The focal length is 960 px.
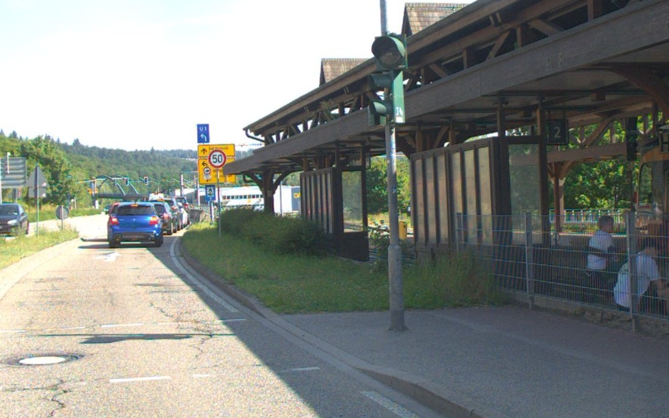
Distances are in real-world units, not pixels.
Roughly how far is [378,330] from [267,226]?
606 inches

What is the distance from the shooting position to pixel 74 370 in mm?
9046

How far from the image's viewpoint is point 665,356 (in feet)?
28.5

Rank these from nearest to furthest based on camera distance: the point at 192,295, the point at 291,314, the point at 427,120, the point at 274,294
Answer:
the point at 291,314 → the point at 274,294 → the point at 192,295 → the point at 427,120

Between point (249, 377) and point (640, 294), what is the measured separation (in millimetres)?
4376

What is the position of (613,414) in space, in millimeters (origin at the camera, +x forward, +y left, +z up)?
(6385, -1860, -1299)

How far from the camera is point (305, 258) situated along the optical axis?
21.9 metres

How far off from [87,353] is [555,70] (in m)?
6.21

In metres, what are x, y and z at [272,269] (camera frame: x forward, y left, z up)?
(18.29, 1.18, -1.09)

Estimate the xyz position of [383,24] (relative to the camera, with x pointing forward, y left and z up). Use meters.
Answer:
(11.04, -0.56, 2.02)

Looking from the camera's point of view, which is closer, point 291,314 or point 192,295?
point 291,314

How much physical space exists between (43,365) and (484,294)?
6470 mm

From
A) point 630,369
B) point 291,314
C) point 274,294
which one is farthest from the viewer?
point 274,294

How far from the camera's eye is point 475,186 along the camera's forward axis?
15.3 meters

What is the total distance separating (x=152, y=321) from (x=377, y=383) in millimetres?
5189

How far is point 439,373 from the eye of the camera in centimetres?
782

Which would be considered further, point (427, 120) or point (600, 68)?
point (427, 120)

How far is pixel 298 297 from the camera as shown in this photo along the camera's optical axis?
13608 mm

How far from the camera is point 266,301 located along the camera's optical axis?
1372 cm

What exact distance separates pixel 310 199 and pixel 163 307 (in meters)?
12.7

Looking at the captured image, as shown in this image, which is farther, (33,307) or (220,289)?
(220,289)

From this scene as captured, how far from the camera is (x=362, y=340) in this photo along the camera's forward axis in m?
10.4

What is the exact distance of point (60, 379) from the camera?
28.5ft
